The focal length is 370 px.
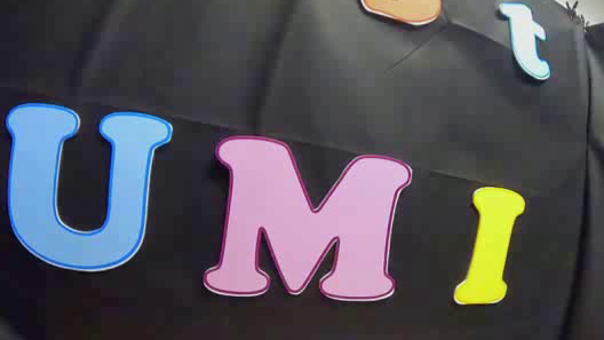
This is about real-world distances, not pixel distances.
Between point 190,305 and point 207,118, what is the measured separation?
40.4cm

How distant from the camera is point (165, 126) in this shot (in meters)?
0.687

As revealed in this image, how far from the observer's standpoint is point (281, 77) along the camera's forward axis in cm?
70.3

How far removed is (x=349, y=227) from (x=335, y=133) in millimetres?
206

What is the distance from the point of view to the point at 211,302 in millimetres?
648

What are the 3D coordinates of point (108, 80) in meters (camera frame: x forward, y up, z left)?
(0.678, 0.213, 0.420)

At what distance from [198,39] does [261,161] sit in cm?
33.3

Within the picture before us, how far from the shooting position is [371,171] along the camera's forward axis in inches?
27.53

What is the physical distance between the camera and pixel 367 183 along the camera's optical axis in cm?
69.5

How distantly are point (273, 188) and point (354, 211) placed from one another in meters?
0.160

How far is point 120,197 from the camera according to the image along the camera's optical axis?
65.4cm

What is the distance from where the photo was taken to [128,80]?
0.685 meters

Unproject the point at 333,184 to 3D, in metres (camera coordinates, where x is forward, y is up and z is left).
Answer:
(0.689, -0.032, -0.059)

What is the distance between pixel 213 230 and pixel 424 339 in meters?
0.506

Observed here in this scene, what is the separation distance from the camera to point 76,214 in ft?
2.070

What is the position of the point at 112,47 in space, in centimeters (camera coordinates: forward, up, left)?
(68.9, 30.1, 43.2)

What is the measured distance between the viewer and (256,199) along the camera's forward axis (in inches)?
26.92

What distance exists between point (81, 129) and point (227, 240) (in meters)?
0.402
